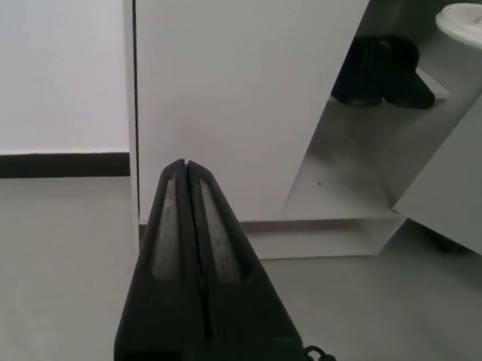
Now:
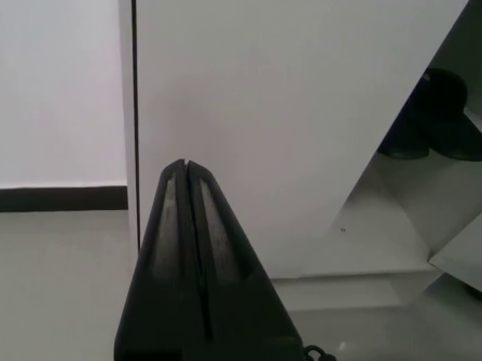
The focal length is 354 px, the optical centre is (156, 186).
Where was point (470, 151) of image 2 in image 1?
[415, 100]
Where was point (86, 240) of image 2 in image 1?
[92, 200]
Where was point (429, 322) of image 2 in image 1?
[396, 266]
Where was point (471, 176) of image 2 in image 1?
[423, 128]
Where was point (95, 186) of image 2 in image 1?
[99, 152]
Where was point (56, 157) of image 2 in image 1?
[65, 124]
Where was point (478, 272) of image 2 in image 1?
[429, 210]
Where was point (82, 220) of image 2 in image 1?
[88, 183]
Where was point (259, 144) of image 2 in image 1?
[235, 83]
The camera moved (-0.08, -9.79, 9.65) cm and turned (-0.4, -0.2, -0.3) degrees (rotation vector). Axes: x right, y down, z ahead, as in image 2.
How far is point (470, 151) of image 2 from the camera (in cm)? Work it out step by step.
Match in image 1: (415, 100)
Lens distortion: too large to triangulate
Depth by eye ≈ 47.4 cm
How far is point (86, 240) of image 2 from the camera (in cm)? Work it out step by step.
Match in image 1: (92, 200)
Lens distortion: small
Corrected for the turn = (92, 200) rotated by (0.4, 0.2, 0.3) degrees = (93, 197)
Parallax in y = 197 − 240 = -43 px
Pixels from centre = 197 − 186 = 11 px
Depth = (focal length × move down − pixels from centre × move ahead) ÷ parallax = (354 × (-9.79) − 11 × 9.65) ÷ (-43) = (-3465.66 − 106.15) ÷ (-43) = -3571.81 ÷ (-43) = 83.1 cm
